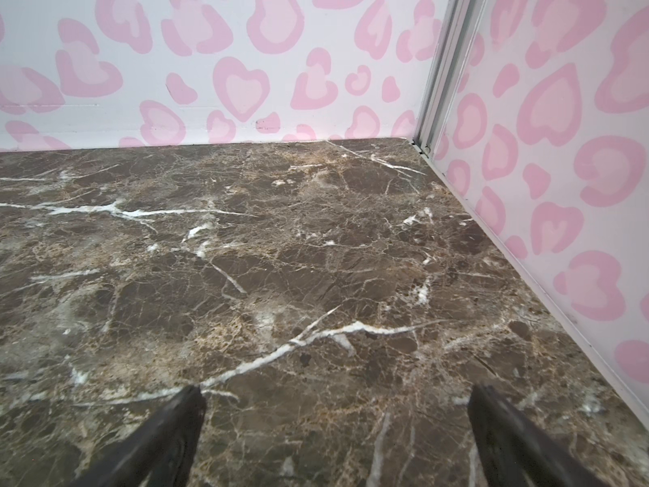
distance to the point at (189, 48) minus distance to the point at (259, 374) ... 16cm.
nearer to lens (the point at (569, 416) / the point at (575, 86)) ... The point at (569, 416).
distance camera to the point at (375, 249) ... 26cm.
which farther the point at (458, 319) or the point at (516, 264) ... The point at (516, 264).
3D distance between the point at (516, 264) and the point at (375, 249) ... 15cm.
